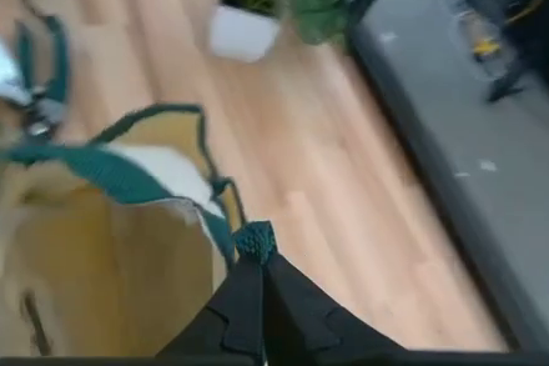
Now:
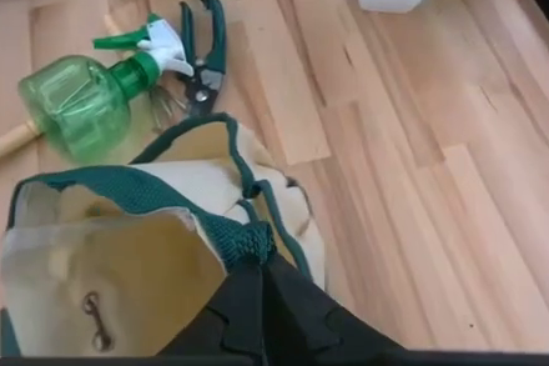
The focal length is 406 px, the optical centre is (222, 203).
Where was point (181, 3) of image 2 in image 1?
[18, 21]
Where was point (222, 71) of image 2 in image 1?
[65, 103]
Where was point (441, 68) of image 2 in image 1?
[282, 118]
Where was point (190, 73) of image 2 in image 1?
[24, 101]
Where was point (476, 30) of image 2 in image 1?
[310, 87]
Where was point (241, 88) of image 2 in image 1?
[86, 123]
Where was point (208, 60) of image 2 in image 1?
[49, 89]
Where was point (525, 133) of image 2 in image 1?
[351, 181]
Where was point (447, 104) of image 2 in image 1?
[288, 152]
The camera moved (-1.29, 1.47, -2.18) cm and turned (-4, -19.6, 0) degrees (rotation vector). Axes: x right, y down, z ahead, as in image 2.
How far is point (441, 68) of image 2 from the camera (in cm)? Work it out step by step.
Match in image 1: (282, 118)
Lens distortion: small
Without the rotation = (282, 118) rotated by (4, 19.6, 0) degrees = (441, 75)
Shift in y = 75 - 68 = 7 px, too small to triangulate
Depth ≈ 39.3 cm
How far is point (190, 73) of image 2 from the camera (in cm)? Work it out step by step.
Match in image 1: (24, 101)
Lens distortion: small
Without the rotation = (24, 101) rotated by (4, 19.6, 0) degrees = (174, 82)
Shift in x = 174 - 190 = -16 px
Pixels from centre = 174 - 222 = -48 px
Depth = (focal length · move right - pixels from centre · move ahead) / shift = (406 · (-1.29) - (-48) · (-2.18)) / (-16) = (-523.74 - 104.64) / (-16) = -628.38 / (-16) = 39.3 cm
